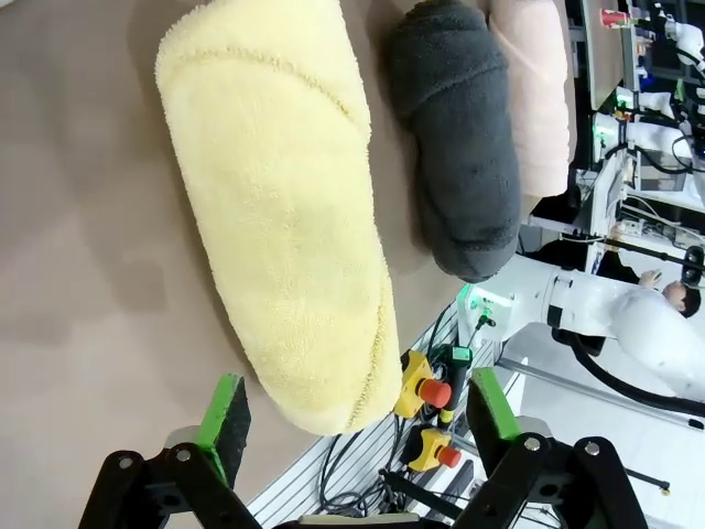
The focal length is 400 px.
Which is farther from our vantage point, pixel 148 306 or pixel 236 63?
pixel 148 306

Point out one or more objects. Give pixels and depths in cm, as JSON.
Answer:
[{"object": "yellow towel", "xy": [286, 198], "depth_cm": 14.0}]

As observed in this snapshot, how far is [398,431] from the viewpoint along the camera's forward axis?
0.67m

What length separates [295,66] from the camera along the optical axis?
4.74 inches

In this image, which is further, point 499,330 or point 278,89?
point 499,330

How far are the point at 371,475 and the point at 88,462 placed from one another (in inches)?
23.22

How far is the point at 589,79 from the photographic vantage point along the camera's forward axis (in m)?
1.24

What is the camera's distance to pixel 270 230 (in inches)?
5.70

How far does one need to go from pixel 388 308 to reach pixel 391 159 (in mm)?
127

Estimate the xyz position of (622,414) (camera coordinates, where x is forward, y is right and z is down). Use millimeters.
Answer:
(1680, 1443, 762)

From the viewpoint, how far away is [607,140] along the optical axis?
1.40m

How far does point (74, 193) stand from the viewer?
136 millimetres

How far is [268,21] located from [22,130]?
107 millimetres

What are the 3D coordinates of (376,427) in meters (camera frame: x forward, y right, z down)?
(0.613, 0.040, 0.252)

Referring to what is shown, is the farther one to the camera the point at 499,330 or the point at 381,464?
the point at 499,330

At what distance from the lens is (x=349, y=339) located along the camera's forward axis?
179 millimetres

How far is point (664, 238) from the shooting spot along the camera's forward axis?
355.6 centimetres

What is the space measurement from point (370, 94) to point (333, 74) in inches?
4.98
